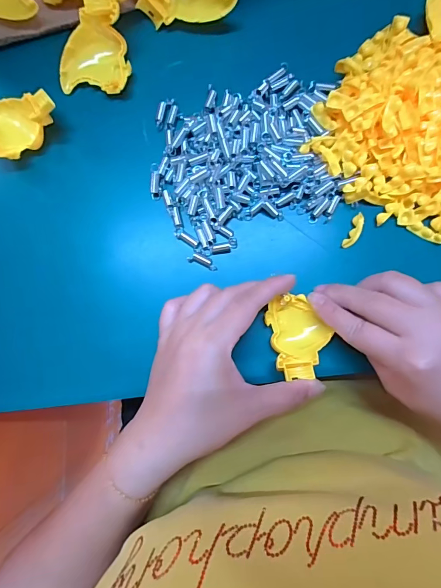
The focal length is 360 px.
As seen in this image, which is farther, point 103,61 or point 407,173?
point 103,61

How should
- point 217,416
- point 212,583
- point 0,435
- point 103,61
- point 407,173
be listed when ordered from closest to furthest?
point 212,583
point 217,416
point 407,173
point 103,61
point 0,435

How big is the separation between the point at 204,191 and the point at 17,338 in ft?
1.11

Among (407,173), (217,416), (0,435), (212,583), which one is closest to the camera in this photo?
(212,583)

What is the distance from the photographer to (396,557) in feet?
0.59

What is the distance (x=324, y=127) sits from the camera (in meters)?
0.29

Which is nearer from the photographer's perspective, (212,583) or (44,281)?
(212,583)

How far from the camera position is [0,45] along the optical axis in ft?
1.02

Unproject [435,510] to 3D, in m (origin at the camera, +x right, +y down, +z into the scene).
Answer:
(0.117, 0.118, 0.199)

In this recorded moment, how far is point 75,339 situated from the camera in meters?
0.53

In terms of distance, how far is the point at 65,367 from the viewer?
532 millimetres

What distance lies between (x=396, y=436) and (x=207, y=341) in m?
0.18

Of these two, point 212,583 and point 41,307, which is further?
point 41,307

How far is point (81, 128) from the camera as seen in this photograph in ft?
1.02

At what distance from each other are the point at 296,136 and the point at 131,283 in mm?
372

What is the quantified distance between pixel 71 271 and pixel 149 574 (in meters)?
0.40

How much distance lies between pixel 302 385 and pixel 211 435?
0.07 m

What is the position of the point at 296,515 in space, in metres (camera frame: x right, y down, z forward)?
(0.044, 0.127, 0.209)

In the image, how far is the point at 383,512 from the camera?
0.20 metres

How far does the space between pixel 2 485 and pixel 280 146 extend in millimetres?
462

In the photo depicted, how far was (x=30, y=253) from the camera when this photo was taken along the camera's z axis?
0.46 m

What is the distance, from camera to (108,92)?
0.30 m

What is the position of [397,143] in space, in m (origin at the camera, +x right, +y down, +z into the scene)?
(0.133, -0.114, 0.275)
